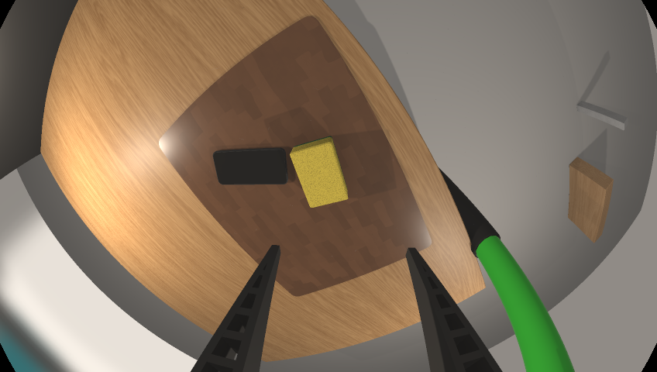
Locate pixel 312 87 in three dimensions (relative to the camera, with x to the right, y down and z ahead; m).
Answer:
(-0.027, -0.164, 0.355)

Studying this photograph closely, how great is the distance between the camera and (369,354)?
83.99 inches

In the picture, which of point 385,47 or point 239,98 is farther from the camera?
point 385,47

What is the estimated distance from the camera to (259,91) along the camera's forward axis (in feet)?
1.173

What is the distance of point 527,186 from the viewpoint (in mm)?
1083

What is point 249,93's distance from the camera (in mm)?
358

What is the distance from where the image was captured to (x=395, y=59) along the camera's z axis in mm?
830

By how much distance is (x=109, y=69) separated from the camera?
1.015 feet

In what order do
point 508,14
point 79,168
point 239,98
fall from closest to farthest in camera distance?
point 239,98 < point 79,168 < point 508,14

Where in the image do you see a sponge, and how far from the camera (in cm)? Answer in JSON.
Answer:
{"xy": [319, 172], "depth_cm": 38.2}

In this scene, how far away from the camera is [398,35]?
77.8 centimetres

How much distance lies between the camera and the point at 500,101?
0.868m

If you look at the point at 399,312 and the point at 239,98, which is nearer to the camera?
the point at 239,98

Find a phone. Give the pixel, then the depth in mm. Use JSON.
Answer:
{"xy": [251, 166], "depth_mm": 414}

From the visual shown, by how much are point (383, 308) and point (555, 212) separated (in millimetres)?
1783

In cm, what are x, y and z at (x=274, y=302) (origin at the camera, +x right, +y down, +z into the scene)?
(-17.0, 36.7, 63.6)

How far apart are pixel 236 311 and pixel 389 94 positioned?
377 millimetres

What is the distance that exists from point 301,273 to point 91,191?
0.782 meters

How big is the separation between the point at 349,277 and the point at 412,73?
0.842 metres
